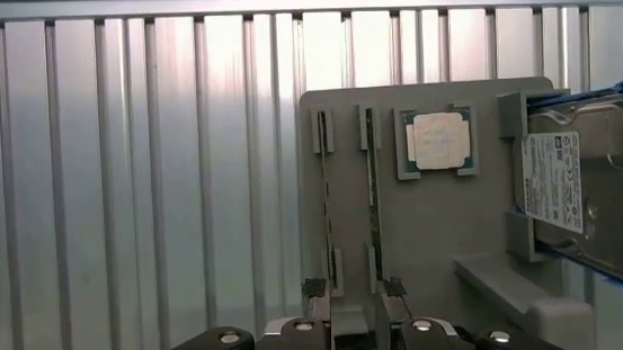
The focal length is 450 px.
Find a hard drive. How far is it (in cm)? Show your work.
Location: (603, 195)
Endpoints: (601, 96), (609, 275)
Apparent size = √((609 − 601)² + (275 − 96)²) = 179 px
Real size ≈ 10.0 cm
Distance = focal length × real size ÷ apparent size = 450 × 10.0 ÷ 179 = 25.1 cm
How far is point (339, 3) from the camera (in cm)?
36.1
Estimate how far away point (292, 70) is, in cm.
36.1
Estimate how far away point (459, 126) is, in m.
0.344
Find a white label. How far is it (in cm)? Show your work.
Location: (550, 155)
Endpoints: (549, 133), (554, 224)
Apparent size = √((554 − 549)² + (224 − 133)²) = 91 px
Real size ≈ 6.1 cm
Distance = focal length × real size ÷ apparent size = 450 × 6.1 ÷ 91 = 30.2 cm
